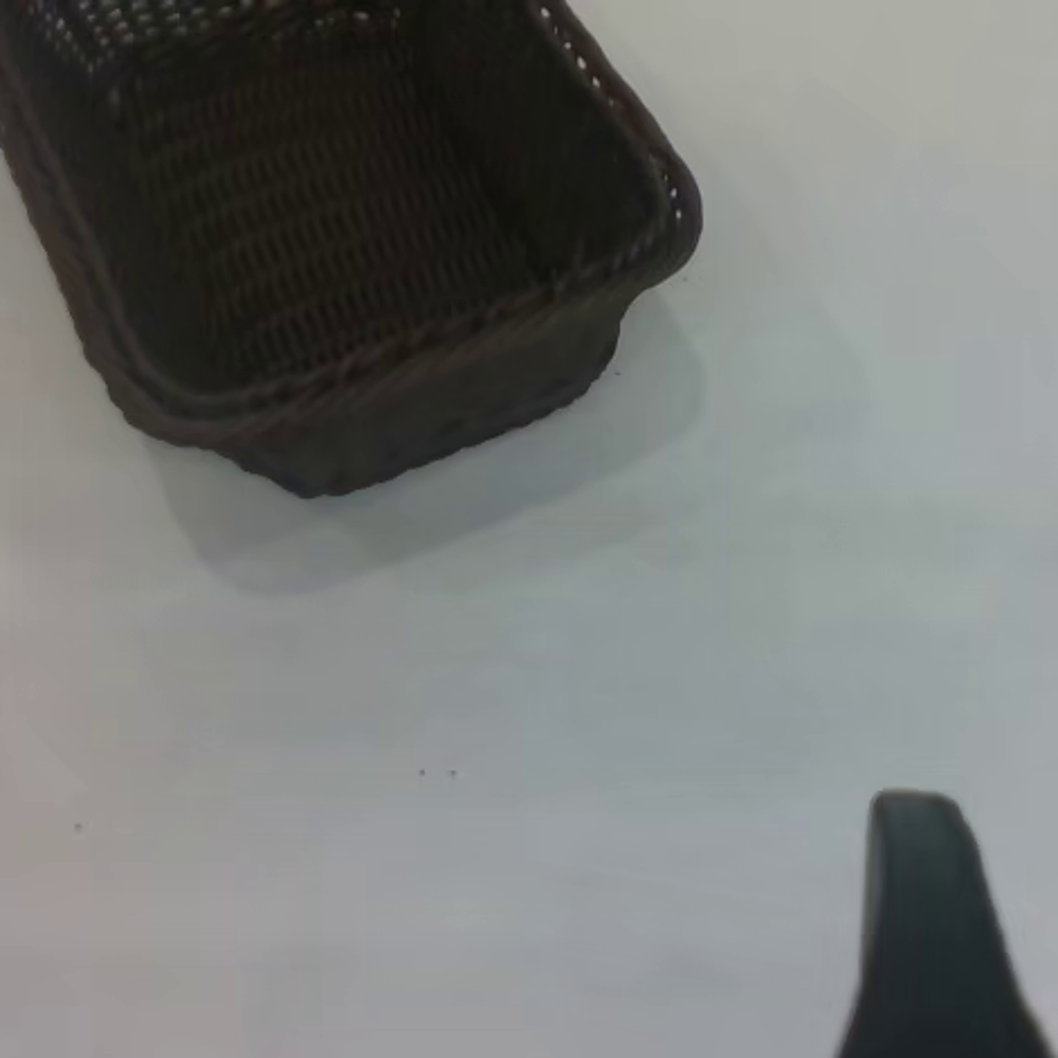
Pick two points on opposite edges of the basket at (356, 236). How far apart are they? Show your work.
Physical size ≈ 19.7 cm
Opposite edges: (46, 248), (692, 248)
Size in the image = 692 - 46 = 646 px
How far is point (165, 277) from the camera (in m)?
0.504
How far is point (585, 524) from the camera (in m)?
0.508
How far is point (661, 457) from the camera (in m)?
0.526
